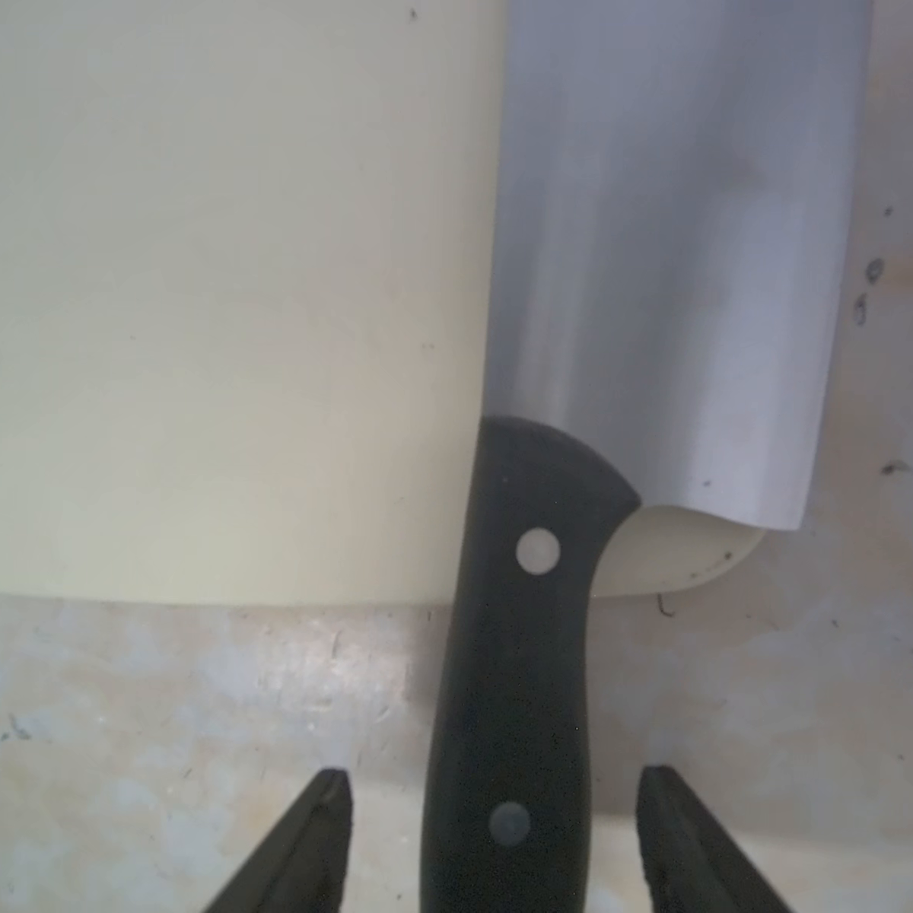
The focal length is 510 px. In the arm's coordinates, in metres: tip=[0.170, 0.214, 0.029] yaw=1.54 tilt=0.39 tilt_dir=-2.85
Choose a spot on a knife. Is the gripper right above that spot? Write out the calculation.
Knife: pixel (663, 261)
Spot straight below the gripper: (497, 762)
Offset right in the picture ≈ 0.028 m
Offset up in the picture ≈ 0.086 m
Picture right, in the arm's axes = (cos(yaw), sin(yaw)) = (cos(1.54), sin(1.54)) = (0.031, 1.000)
Picture up, in the arm's axes = (-sin(yaw), cos(yaw)) = (-1.000, 0.031)
Move = offset right * picture right + offset up * picture up = 0.028 * (0.031, 1.000) + 0.086 * (-1.000, 0.031) = (-0.085, 0.031) m
Target = tip + move = (0.170, 0.214) + (-0.085, 0.031) = (0.085, 0.245) m
Distance to move = sqrt((-0.085)^2 + 0.031^2) = 0.090 m
Lined up (within 0.02 m)? 0.090 >= 0.02, so no
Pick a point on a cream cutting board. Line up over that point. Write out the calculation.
Cream cutting board: pixel (127, 316)
Spot straight below the gripper: (497, 762)
Offset right in the picture ≈ -0.083 m
Offset up in the picture ≈ 0.079 m
Picture right, in the arm's axes = (cos(yaw), sin(yaw)) = (cos(1.54), sin(1.54)) = (0.031, 1.000)
Picture up, in the arm's axes = (-sin(yaw), cos(yaw)) = (-1.000, 0.031)
Move = offset right * picture right + offset up * picture up = -0.083 * (0.031, 1.000) + 0.079 * (-1.000, 0.031) = (-0.082, -0.081) m
Target = tip + move = (0.170, 0.214) + (-0.082, -0.081) = (0.088, 0.133) m
Distance to move = sqrt((-0.082)^2 + (-0.081)^2) = 0.115 m
Lined up already (within 0.02 m)? 0.115 >= 0.02, so no
